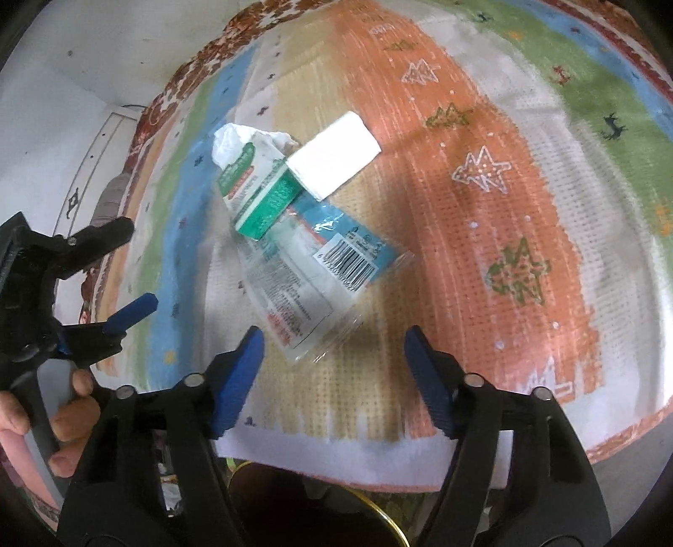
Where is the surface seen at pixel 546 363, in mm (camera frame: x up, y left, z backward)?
(-50, -109, -91)

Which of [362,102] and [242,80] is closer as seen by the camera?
[362,102]

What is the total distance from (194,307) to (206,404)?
0.662 feet

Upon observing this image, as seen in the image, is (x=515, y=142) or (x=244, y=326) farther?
(x=244, y=326)

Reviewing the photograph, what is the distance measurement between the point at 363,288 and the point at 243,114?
0.324 metres

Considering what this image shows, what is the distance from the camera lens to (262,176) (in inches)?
7.68

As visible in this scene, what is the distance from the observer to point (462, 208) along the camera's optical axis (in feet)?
0.451

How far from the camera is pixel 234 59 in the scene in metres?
0.517

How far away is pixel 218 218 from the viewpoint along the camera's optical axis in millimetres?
262

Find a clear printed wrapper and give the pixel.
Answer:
(319, 274)

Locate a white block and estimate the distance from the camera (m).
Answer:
(332, 155), 0.167 m

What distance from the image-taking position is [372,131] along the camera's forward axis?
0.192 meters

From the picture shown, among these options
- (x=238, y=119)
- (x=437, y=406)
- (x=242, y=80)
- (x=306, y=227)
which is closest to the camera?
(x=437, y=406)

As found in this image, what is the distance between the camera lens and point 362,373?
0.136m

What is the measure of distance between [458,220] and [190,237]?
290 millimetres

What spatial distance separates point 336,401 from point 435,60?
30.6 centimetres

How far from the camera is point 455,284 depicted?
127 mm

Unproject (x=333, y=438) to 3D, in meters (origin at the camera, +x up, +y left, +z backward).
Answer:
(-0.104, 0.000, -0.131)

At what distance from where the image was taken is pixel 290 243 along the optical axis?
0.620 ft
